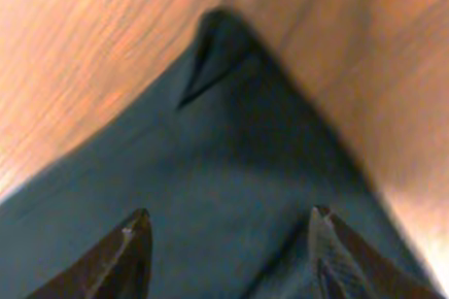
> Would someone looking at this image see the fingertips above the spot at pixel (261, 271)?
yes
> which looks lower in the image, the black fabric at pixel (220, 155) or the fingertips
the fingertips
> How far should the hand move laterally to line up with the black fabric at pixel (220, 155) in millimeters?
3 left
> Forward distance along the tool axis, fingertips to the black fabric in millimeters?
60
